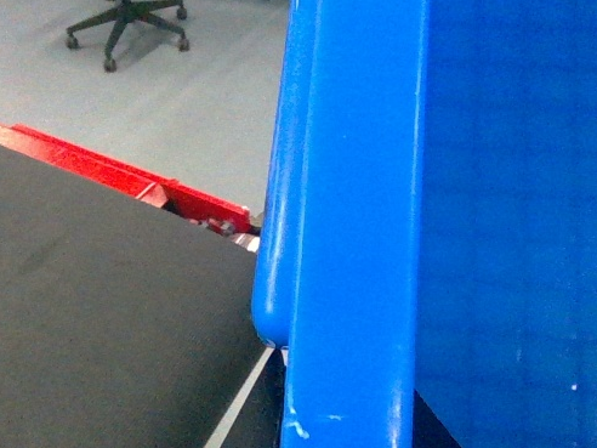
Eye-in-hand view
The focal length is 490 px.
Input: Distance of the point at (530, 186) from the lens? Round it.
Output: Estimated at 23 cm.
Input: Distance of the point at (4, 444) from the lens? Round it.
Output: Estimated at 31 cm.
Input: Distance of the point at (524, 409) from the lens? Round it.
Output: Estimated at 20 cm.
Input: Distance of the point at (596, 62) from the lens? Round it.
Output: Estimated at 24 cm.
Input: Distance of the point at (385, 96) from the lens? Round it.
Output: Estimated at 7 cm.
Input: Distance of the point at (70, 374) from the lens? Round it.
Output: Estimated at 35 cm.
